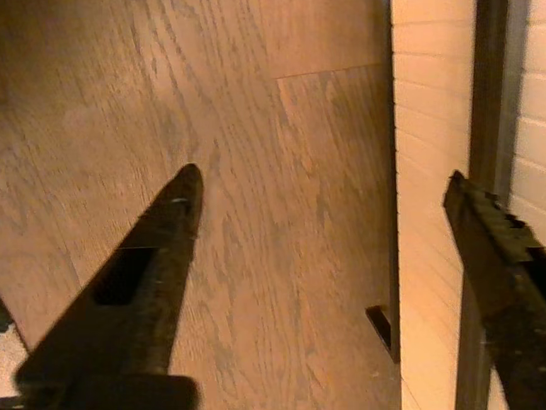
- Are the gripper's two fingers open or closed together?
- The gripper's fingers are open, with a wide gap between them.
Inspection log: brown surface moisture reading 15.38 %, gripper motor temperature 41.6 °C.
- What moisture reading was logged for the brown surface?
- 15.38 %
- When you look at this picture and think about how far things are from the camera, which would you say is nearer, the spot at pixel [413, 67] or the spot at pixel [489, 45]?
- the spot at pixel [489, 45]
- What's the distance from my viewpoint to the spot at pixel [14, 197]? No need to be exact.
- about 44 cm
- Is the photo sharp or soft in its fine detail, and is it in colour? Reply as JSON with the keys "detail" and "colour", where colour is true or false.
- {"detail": "soft", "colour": true}
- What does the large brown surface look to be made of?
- Wood, or a wood-look material
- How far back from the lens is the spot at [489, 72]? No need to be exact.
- about 19 cm
